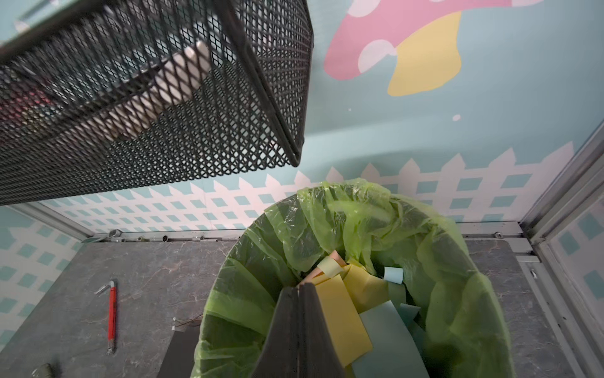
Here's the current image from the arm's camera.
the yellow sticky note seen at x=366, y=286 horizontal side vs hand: Right.
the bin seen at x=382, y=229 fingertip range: 14 cm.
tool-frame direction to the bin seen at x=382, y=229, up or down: Down.
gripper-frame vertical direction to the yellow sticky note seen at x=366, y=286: Down.
